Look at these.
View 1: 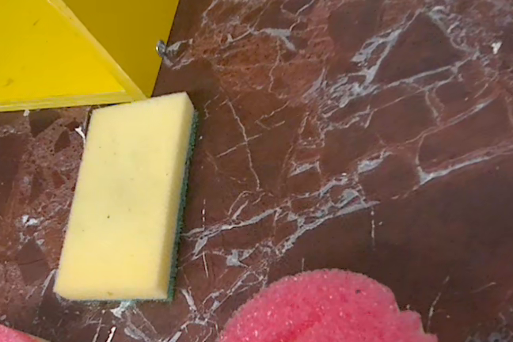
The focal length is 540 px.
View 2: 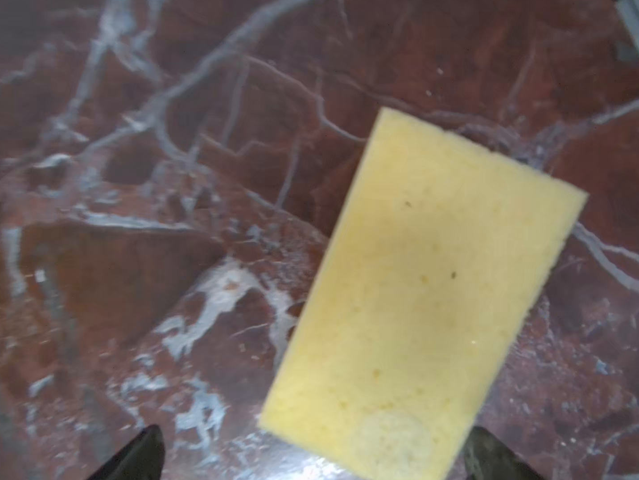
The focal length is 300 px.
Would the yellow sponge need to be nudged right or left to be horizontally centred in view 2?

left

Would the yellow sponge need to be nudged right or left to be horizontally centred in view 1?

right

